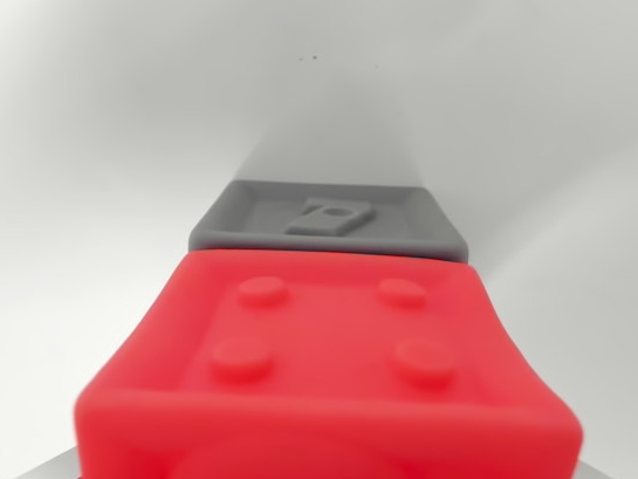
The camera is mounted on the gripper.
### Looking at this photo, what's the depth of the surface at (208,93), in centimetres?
15.8 centimetres

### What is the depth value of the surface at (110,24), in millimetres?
154 millimetres

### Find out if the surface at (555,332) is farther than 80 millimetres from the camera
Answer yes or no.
yes

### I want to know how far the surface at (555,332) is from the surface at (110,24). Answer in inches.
5.9 inches

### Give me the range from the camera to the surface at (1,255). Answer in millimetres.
173 millimetres

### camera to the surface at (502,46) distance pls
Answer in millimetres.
152 millimetres

